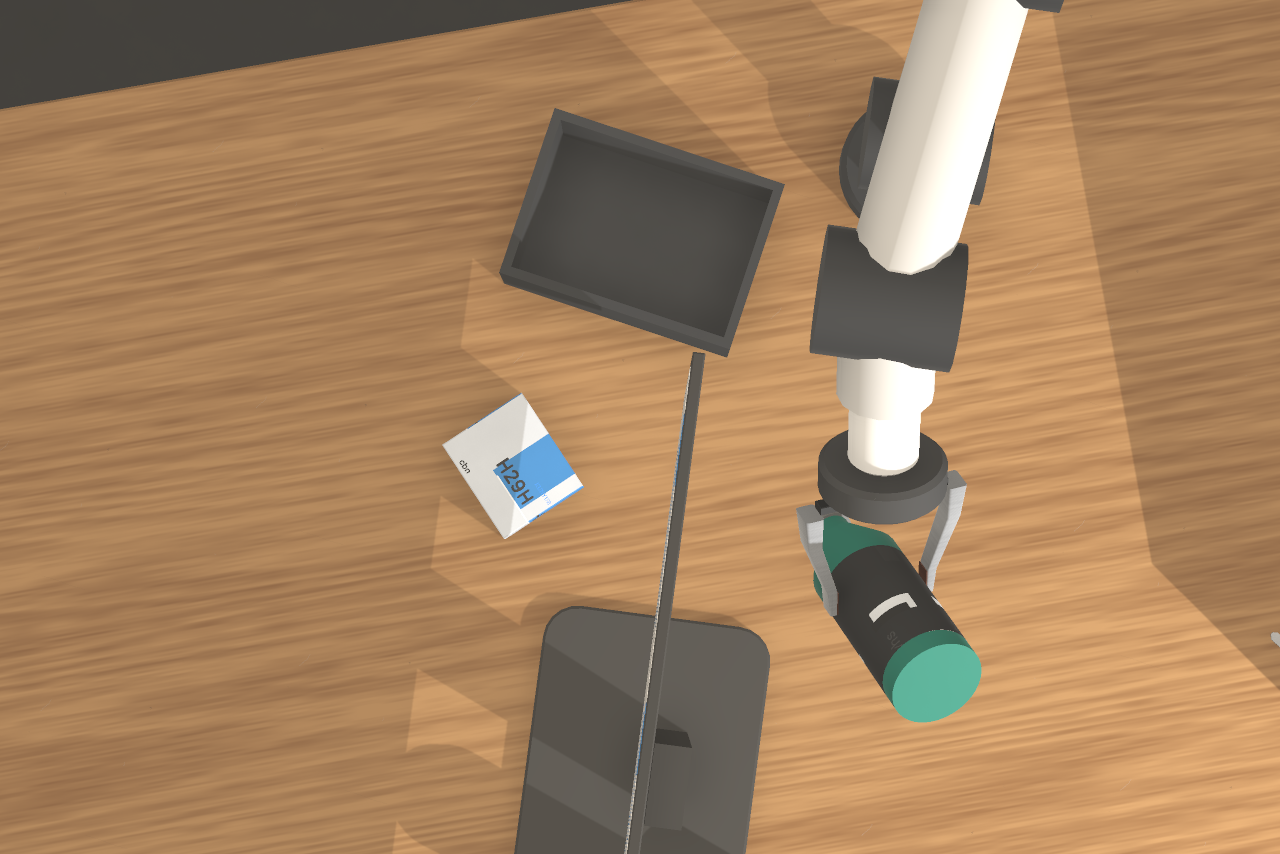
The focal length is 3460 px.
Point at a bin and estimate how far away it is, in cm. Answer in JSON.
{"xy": [640, 232], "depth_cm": 258.9}
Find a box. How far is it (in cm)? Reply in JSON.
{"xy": [513, 466], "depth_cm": 255.7}
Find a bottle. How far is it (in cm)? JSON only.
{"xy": [897, 623], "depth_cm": 218.6}
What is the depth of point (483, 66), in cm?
259.9
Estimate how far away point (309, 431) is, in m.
2.58
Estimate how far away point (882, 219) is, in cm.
207.4
